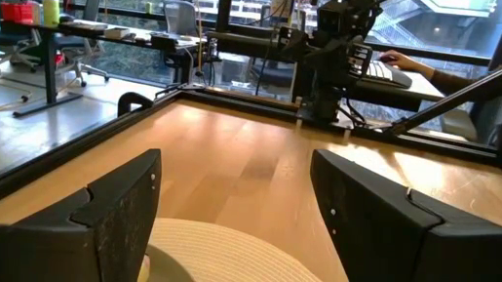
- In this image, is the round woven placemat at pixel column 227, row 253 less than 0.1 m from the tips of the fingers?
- Nope.
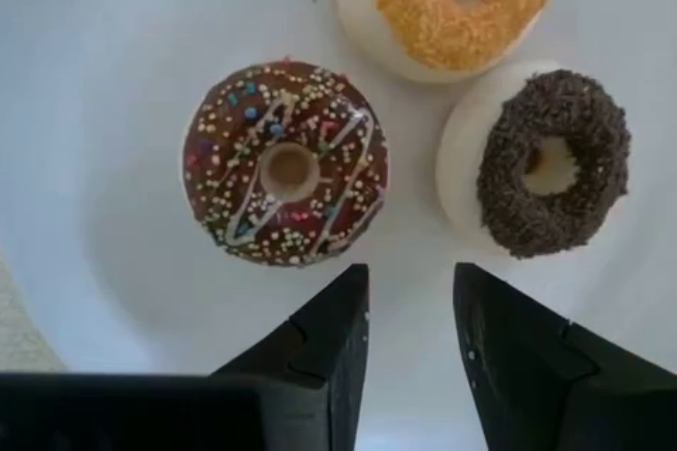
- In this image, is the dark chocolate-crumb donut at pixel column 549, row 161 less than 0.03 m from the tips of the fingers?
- Nope.
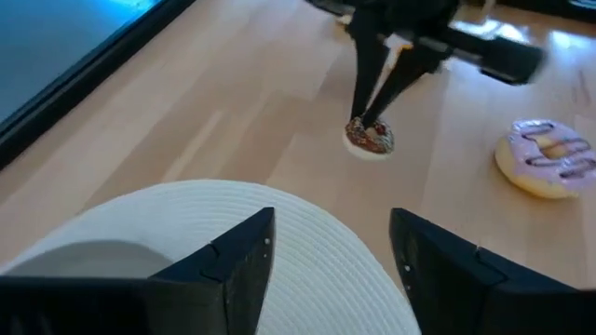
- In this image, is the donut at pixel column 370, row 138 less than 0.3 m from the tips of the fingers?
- Yep.
